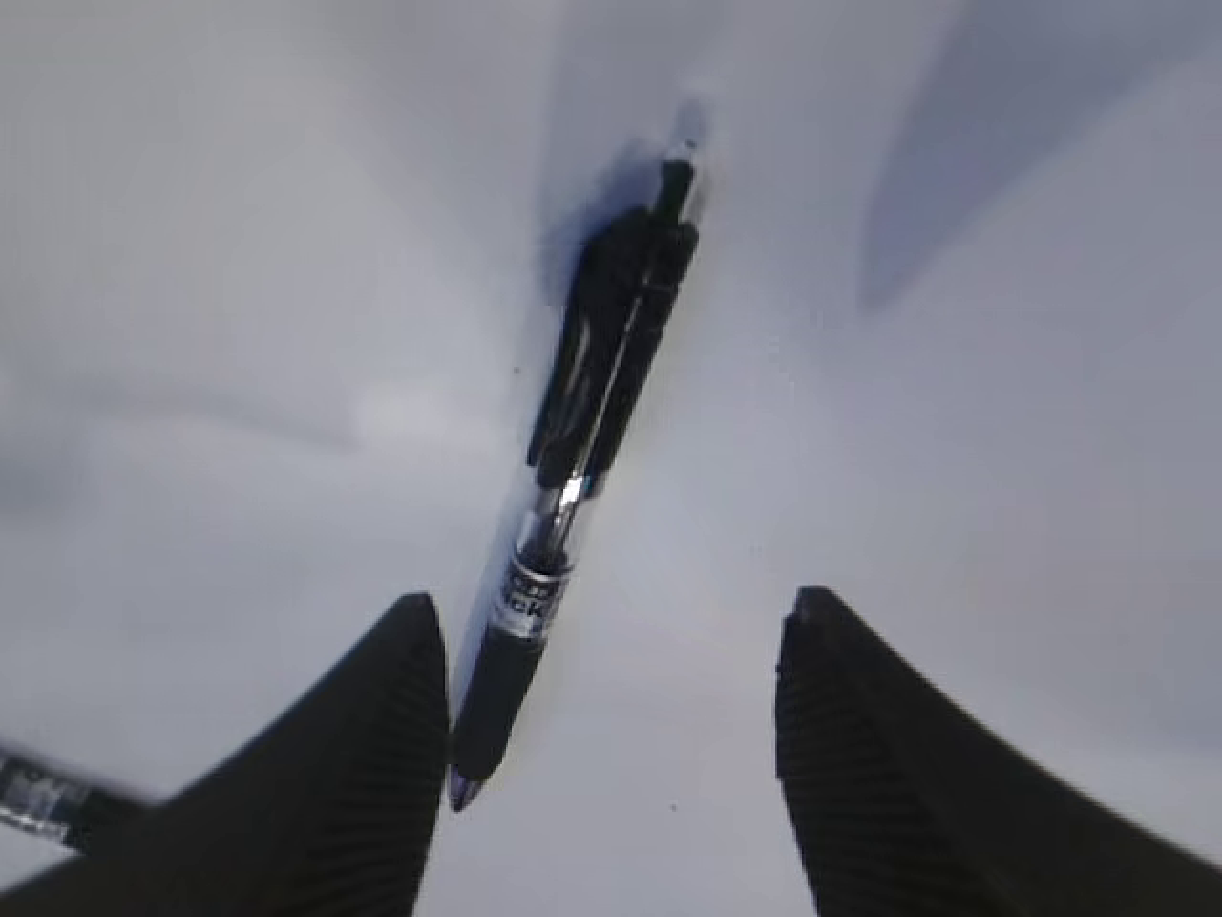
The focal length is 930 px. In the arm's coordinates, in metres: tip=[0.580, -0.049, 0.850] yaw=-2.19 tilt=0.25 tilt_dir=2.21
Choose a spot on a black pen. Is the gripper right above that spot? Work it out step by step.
Black pen: pixel (590, 409)
Where the gripper would land: (621, 426)
Offset right in the image ~ -0.005 m
Offset up in the image ~ 0.002 m
Image right, in the arm's axes = (cos(yaw), sin(yaw)) = (cos(-2.19), sin(-2.19)) = (-0.580, -0.814)
Image up, in the arm's axes = (-sin(yaw), cos(yaw)) = (0.814, -0.580)
Move = offset right * image right + offset up * image up = -0.005 * (-0.580, -0.814) + 0.002 * (0.814, -0.580) = (0.005, 0.003) m
Target = tip + move = (0.580, -0.049) + (0.005, 0.003) = (0.585, -0.046) m
Length of the move = sqrt(0.005**2 + 0.003**2) = 0.006 m
Lined up (within 0.02 m)? 0.006 < 0.02, so yes
